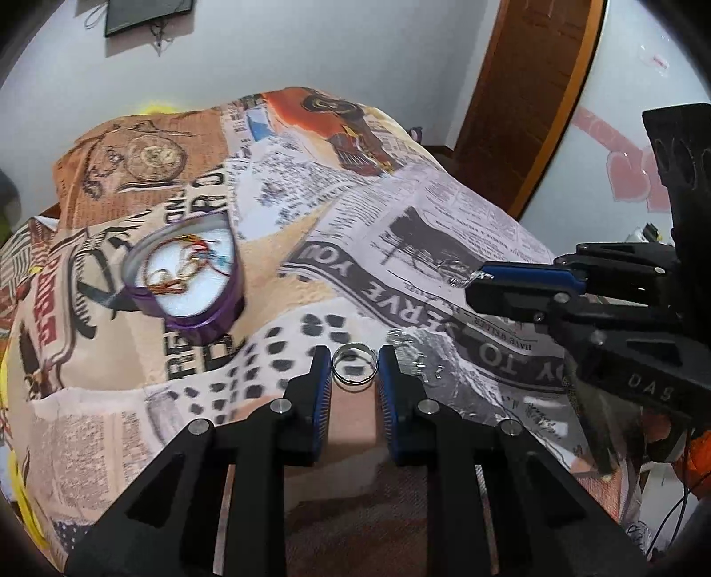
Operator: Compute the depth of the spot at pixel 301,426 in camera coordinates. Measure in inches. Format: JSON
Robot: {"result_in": 2.9}
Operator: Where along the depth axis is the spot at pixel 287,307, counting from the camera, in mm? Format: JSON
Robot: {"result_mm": 154}
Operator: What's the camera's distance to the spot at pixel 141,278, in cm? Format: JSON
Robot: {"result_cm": 16.0}
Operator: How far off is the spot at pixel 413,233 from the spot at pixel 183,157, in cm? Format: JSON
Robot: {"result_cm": 45.3}
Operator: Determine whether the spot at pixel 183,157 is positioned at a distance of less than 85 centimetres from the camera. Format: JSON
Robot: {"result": true}
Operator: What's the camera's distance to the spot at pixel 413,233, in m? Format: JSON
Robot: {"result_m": 0.236}
